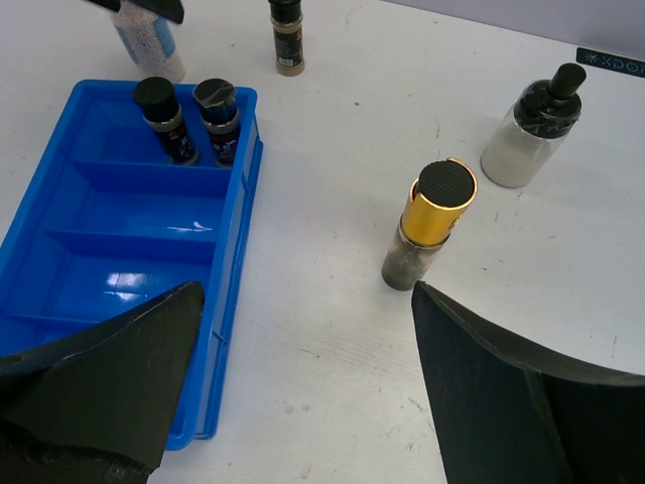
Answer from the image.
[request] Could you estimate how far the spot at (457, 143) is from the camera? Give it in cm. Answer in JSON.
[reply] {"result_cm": 49.5}
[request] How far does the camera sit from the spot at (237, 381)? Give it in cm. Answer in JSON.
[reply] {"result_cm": 37.7}
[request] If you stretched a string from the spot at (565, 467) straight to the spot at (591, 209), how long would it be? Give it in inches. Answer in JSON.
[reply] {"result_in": 19.3}
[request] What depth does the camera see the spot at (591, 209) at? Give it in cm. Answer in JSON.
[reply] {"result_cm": 45.7}
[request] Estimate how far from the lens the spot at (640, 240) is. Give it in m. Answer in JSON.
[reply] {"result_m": 0.440}
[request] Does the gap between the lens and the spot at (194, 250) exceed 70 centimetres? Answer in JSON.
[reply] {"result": false}
